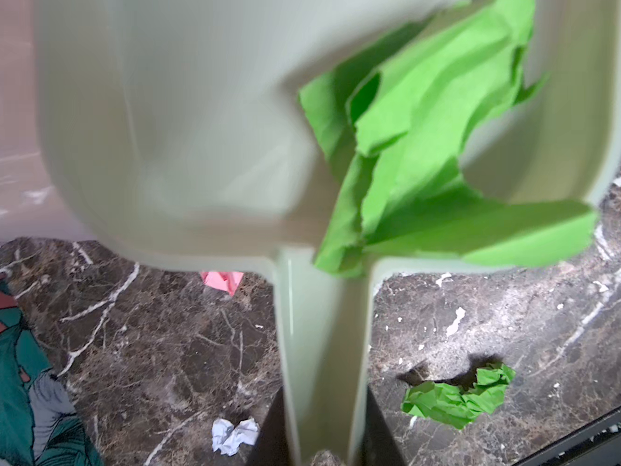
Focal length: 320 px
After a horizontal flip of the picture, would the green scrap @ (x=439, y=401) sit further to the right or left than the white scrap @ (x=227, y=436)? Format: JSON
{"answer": "left"}
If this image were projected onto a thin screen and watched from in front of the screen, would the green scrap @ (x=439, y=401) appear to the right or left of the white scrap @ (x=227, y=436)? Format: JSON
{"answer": "right"}
